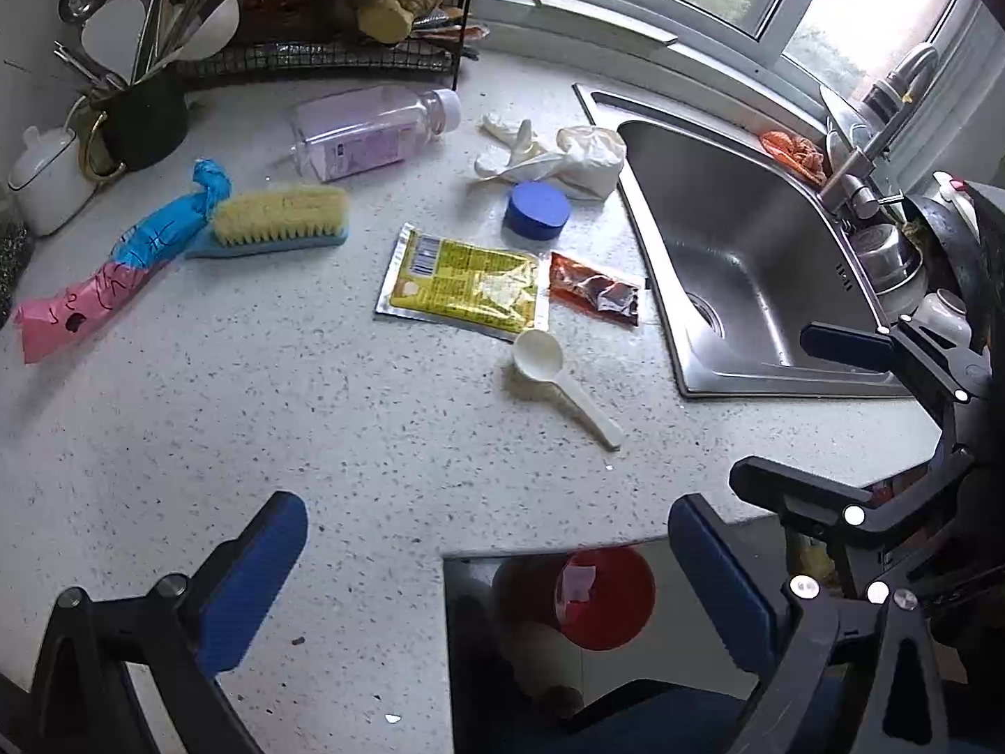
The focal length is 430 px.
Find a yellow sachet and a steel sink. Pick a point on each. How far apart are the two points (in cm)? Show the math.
Yellow sachet: pixel (468, 282), depth ≈ 26.3 cm
Steel sink: pixel (750, 264), depth ≈ 61.6 cm
Gap in the image plane ≈ 48.3 cm
Depth gap = 61.6 - 26.3 = 35.3 cm
Total distance = √(gap in the image plane² + depth gap²) = √(48.3² + 35.3²) = 59.8 cm
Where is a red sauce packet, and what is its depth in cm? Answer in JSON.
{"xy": [595, 290], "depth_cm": 28.5}
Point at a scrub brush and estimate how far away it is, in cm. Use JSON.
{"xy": [276, 219], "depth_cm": 23.1}
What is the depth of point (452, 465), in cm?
21.5
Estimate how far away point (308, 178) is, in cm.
28.5
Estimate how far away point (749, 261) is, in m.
0.615
